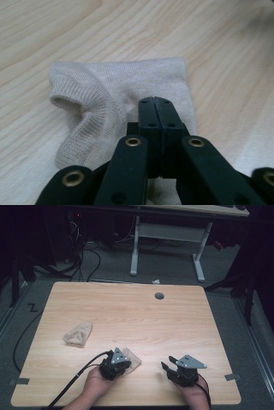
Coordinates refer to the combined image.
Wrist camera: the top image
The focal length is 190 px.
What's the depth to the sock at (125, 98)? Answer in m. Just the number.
0.099

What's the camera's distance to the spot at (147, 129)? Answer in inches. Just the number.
2.8

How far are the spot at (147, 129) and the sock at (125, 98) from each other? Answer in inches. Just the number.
1.3

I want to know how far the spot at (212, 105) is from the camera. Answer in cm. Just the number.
12.6

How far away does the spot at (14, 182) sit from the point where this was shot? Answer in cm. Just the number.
9.5

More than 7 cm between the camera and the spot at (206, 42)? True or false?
True

